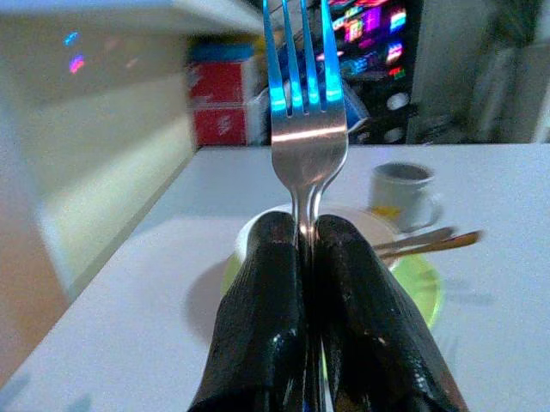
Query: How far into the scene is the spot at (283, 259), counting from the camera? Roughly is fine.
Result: 0.07 m
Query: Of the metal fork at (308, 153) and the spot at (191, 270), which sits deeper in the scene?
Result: the spot at (191, 270)
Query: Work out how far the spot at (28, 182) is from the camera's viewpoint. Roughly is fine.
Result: 0.37 m
